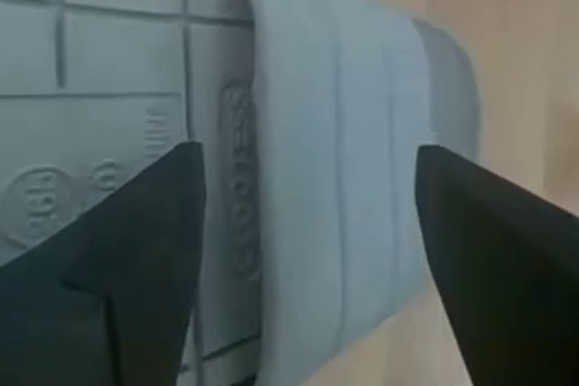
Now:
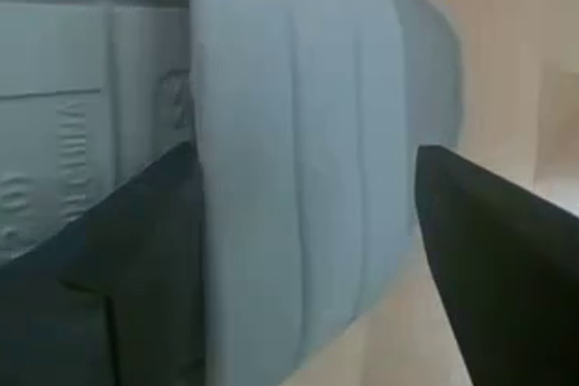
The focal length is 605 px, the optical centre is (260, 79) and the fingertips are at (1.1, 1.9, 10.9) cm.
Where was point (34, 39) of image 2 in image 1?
[129, 49]
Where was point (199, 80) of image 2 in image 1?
[261, 93]
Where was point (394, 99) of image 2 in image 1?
[426, 118]
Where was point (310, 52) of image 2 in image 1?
[351, 74]
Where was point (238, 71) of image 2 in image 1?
[293, 87]
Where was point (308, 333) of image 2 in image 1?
[346, 323]
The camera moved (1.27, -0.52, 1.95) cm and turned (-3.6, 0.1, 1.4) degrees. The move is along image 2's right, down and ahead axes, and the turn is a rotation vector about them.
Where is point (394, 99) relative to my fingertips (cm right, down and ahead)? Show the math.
Same point in image 1: (426, 118)
Lens distortion: small
With the camera's turn undone = (426, 118) rotated by (3.6, -0.1, -1.4) degrees = (425, 76)
Parallax in x = 425 - 394 = 31 px
Pixels from centre = 425 - 260 = 165 px
Depth = (focal length · move right - pixels from centre · move ahead) / parallax = (605 · 1.27 - 165 · 1.95) / 31 = (768.35 - 321.75) / 31 = 446.6 / 31 = 14.4 cm
Right of the camera = (x - centre x) · depth / focal length = (394 - 260) · 14.4 / 605 = 3.2 cm
Down from the camera = (y - centre y) · depth / focal length = (99 - 79) · 14.4 / 605 = 0.5 cm
From the fingertips = (right, down, depth) - fingertips = (3.2, 0.5, 14.4) - (1.1, 1.9, 10.9) = (2.1, -1.4, 3.5) cm
Would closing now pinch that exact spot? no
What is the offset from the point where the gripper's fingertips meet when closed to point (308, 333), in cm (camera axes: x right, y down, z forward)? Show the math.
Same point in image 1: (346, 323)
Lens distortion: small
With the camera's turn undone = (346, 323) rotated by (3.6, -0.1, -1.4) degrees = (348, 278)
Parallax in y = 278 - 333 = -55 px
Pixels from centre = 278 - 79 = 199 px
Depth = (focal length · move down - pixels from centre · move ahead) / parallax = (605 · (-0.52) - 199 · 1.95) / (-55) = (-314.6 - 388.05) / (-55) = -702.65 / (-55) = 12.8 cm
Right of the camera = (x - centre x) · depth / focal length = (308 - 260) · 12.8 / 605 = 1.0 cm
Down from the camera = (y - centre y) · depth / focal length = (333 - 79) · 12.8 / 605 = 5.4 cm
From the fingertips = (right, down, depth) - fingertips = (1.0, 5.4, 12.8) - (1.1, 1.9, 10.9) = (-0.1, 3.5, 1.9) cm
Would closing now pinch that exact spot? no
